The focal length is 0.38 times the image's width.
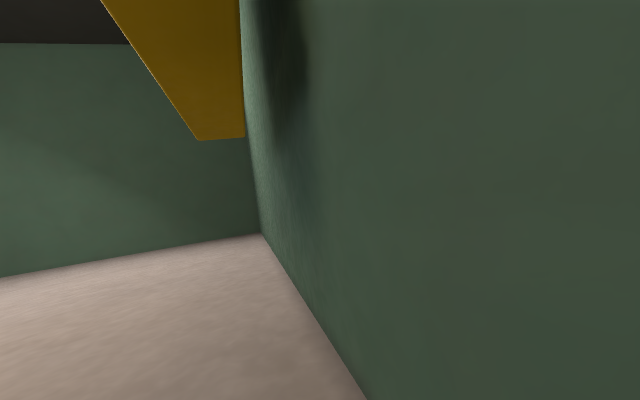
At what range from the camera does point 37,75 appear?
3114 millimetres

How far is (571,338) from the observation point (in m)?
0.099

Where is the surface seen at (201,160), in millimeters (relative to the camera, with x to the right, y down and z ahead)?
(-1615, -538, 3540)

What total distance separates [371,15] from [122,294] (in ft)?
4.714

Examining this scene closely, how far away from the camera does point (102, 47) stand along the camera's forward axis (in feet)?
10.850

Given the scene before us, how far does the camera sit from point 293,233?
73.1 cm

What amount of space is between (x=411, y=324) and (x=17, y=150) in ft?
15.147

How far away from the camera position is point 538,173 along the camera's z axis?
102mm

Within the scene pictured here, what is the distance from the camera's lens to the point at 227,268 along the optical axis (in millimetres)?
1370

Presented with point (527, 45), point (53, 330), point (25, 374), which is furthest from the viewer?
point (53, 330)

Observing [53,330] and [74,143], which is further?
[74,143]

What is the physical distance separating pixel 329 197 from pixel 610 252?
0.292 m

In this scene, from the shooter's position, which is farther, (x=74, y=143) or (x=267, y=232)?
(x=74, y=143)

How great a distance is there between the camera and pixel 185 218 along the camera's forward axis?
3.448 metres

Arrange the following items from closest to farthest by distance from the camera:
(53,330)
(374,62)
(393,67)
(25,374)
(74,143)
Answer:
(393,67) → (374,62) → (25,374) → (53,330) → (74,143)

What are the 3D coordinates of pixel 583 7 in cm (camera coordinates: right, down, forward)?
(8.3, -6.1, 8.2)

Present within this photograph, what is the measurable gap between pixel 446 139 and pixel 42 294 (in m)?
2.174

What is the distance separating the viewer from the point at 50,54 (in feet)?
10.364

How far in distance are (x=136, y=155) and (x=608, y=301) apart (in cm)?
412.1

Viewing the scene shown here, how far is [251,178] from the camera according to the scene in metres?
3.700

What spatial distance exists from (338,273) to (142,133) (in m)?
3.917

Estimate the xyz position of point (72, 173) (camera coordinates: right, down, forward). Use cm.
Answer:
(-300.2, -32.1, 315.1)

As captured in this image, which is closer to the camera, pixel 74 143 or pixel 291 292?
pixel 291 292
